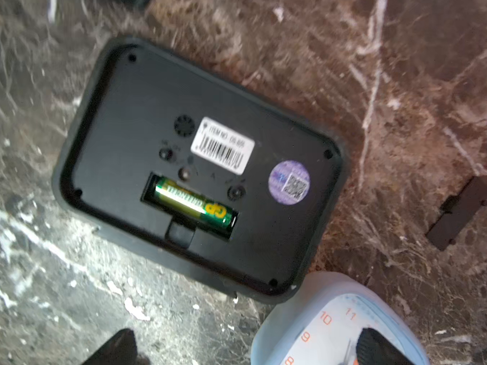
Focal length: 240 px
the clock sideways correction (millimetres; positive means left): -40
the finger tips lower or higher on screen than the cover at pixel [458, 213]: lower
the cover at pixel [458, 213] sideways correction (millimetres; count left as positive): -155
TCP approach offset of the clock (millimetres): 33
